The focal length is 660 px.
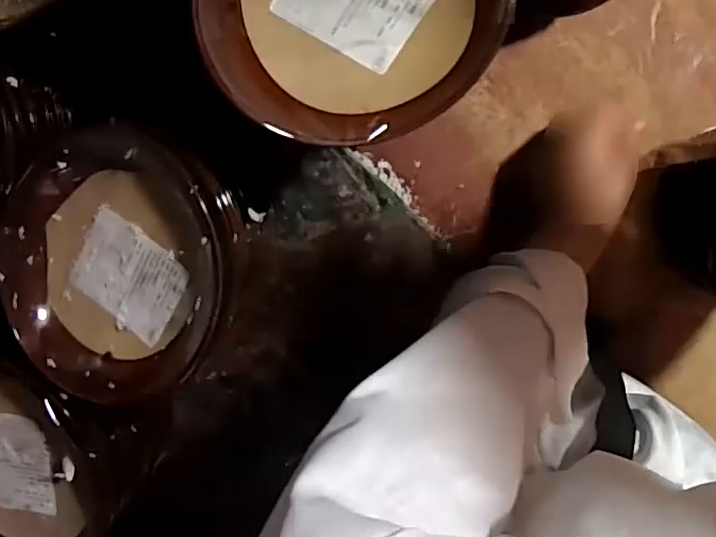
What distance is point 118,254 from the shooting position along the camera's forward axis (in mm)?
356

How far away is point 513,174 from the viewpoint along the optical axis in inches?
19.83

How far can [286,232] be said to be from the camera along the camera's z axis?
509 mm

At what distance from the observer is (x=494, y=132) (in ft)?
1.688

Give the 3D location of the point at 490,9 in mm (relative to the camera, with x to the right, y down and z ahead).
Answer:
(56, -125, 292)

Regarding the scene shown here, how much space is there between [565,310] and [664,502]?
0.490 ft

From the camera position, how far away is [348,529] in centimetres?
20.1

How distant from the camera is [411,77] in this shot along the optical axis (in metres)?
0.312

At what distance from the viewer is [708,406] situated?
21.69 inches

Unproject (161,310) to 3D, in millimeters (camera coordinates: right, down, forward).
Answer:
(-112, 20, 356)

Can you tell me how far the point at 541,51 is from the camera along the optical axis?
0.502 m

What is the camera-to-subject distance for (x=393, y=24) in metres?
0.314

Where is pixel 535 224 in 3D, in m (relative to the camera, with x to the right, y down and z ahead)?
(0.129, -0.033, 0.465)
